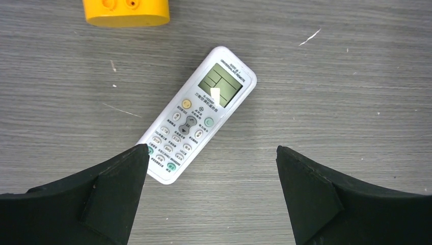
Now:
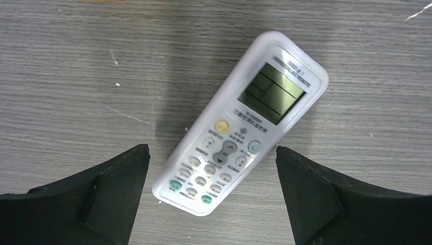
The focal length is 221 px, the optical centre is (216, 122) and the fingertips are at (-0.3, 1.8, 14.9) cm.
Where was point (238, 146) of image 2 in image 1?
[197, 121]
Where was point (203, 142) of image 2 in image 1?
[172, 115]
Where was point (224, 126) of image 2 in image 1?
[188, 104]
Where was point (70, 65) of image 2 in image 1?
[77, 71]
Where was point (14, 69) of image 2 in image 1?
[28, 75]
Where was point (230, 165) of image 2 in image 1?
[191, 136]
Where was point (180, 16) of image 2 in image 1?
[163, 39]
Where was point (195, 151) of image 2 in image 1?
[167, 122]
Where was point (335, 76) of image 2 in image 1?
[265, 78]
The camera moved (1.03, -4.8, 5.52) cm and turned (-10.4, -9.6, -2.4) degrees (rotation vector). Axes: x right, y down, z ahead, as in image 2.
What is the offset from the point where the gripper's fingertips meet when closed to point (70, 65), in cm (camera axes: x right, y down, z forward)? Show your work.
Match in image 1: (77, 71)
Lens distortion: small
With the camera's turn undone = (77, 71) rotated by (10.4, 9.6, 2.4) degrees = (121, 28)
Shift in x = 121 − 70 = 51 px
Pixels from centre = 121 − 216 = -95 px
Depth = (focal length × move right − pixels from centre × move ahead) ÷ shift = (221 × 1.03 − (-95) × 5.52) ÷ 51 = (227.63 − (-524.4)) ÷ 51 = 752.03 ÷ 51 = 14.7 cm
Right of the camera = (x − centre x) × depth ÷ focal length = (70 − 216) × 14.7 ÷ 221 = -9.7 cm
Down from the camera = (y − centre y) × depth ÷ focal length = (65 − 122) × 14.7 ÷ 221 = -3.8 cm
Offset = (right, down, depth) − fingertips = (-9.7, -3.8, 14.7) − (-0.3, 1.8, 14.9) = (-9.4, -5.6, -0.2) cm
Would closing now pinch that exact spot? no
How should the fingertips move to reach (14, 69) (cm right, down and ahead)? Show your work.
Match in image 1: (28, 75)
Lens distortion: small
With the camera's turn undone = (28, 75) rotated by (10.4, 9.6, 2.4) degrees = (79, 32)
Shift in x = 79 − 14 = 65 px
Pixels from centre = 79 − 216 = -137 px
Depth = (focal length × move right − pixels from centre × move ahead) ÷ shift = (221 × 1.03 − (-137) × 5.52) ÷ 65 = (227.63 − (-756.24)) ÷ 65 = 983.87 ÷ 65 = 15.1 cm
Right of the camera ≈ -14.0 cm
Down from the camera ≈ -3.7 cm
Offset = (right, down, depth) − fingertips = (-14.0, -3.7, 15.1) − (-0.3, 1.8, 14.9) = (-13.7, -5.5, 0.2) cm
Would closing now pinch that exact spot? no
